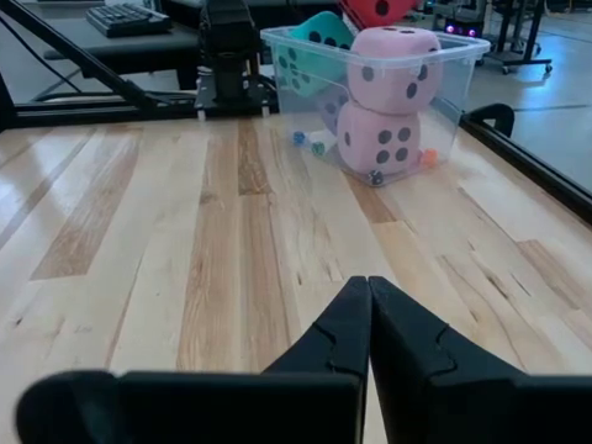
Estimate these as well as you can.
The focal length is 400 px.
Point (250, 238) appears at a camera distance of 398 mm.
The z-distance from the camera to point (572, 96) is 3435 mm.
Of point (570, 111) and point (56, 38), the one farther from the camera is point (570, 111).
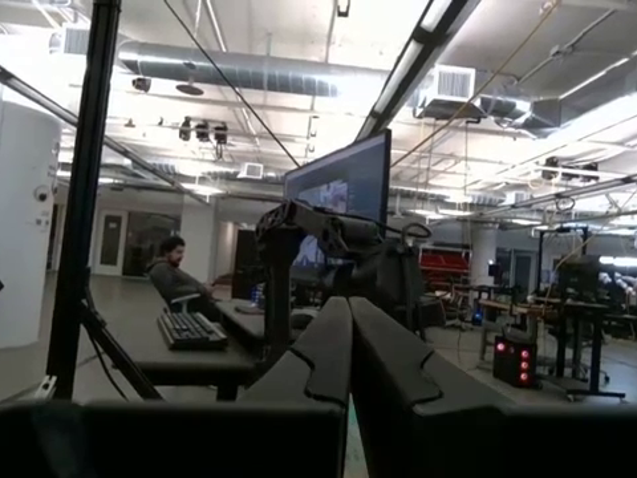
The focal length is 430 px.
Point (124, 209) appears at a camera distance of 5500 mm.
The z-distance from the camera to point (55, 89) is 3936 mm.
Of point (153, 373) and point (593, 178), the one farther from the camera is point (593, 178).
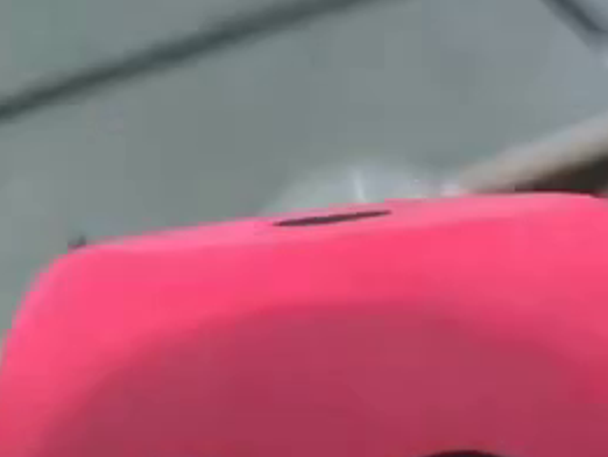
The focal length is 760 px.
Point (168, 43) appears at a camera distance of 1988 mm.
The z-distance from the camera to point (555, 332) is 71 mm.
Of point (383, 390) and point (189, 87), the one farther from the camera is point (189, 87).
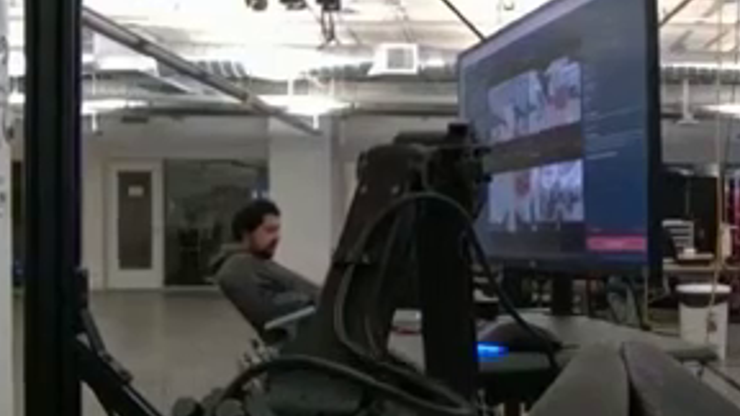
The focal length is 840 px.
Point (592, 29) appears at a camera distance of 1157 mm.
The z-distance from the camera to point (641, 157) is 1037 mm.
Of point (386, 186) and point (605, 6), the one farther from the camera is point (605, 6).
